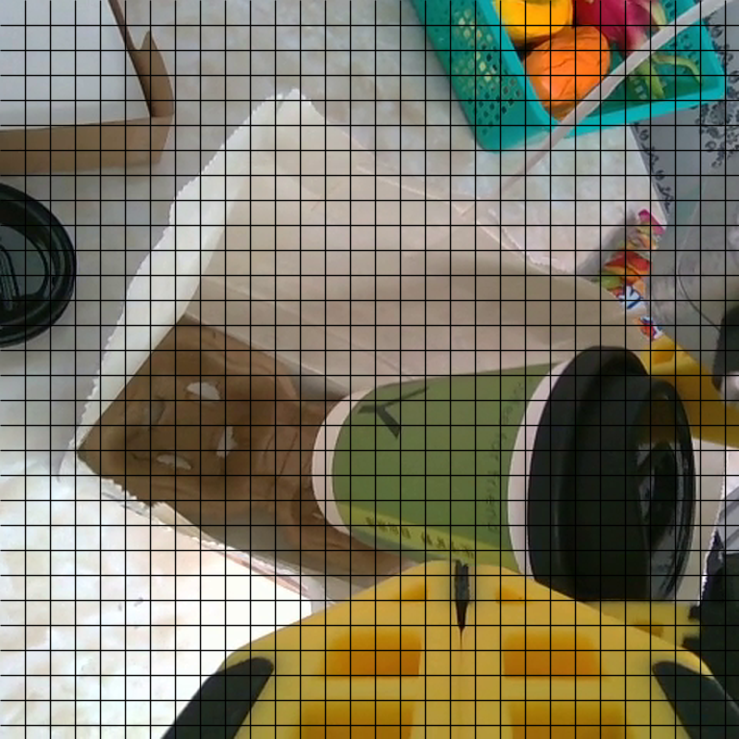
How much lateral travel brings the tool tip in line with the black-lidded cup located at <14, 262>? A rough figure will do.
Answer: left by 26 centimetres
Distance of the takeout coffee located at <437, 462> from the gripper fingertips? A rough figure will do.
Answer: 9 centimetres
